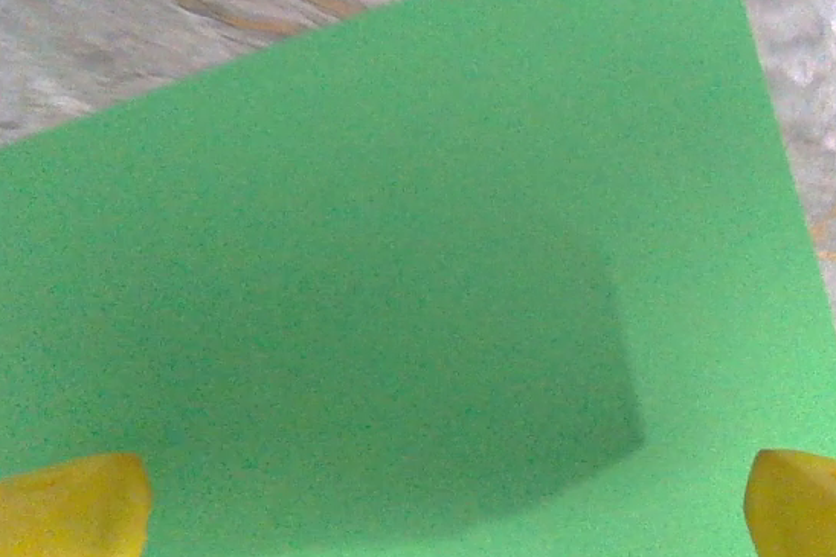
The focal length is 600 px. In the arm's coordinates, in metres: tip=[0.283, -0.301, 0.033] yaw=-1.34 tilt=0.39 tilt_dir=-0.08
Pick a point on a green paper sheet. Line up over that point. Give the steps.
Green paper sheet: at (437, 292)
Going straight down, the gripper lands at: (433, 446)
Error right in the image ≈ 0.001 m
Error up in the image ≈ 0.029 m
Image right, in the arm's axes = (cos(yaw), sin(yaw)) = (cos(-1.34), sin(-1.34)) = (0.229, -0.973)
Image up, in the arm's axes = (-sin(yaw), cos(yaw)) = (0.973, 0.229)
Move = error right × image right + error up × image up = 0.001 × (0.229, -0.973) + 0.029 × (0.973, 0.229) = (0.028, 0.006) m
Goal = tip + move = (0.283, -0.301) + (0.028, 0.006) = (0.311, -0.295) m
Length of the move = √(0.028² + 0.006²) = 0.029 m
Lined up already (within 0.02 m)? 0.029 ≥ 0.02, so no
